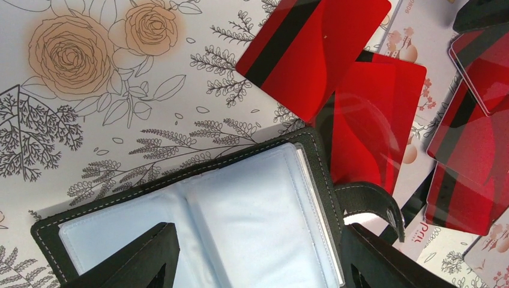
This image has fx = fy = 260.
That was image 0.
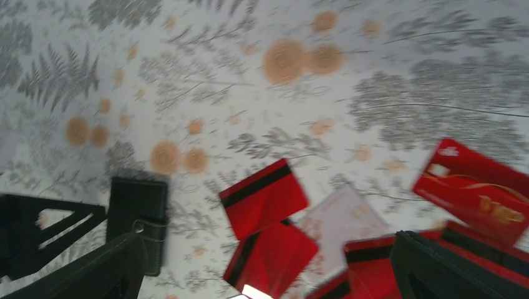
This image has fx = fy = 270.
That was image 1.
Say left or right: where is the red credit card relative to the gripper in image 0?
right
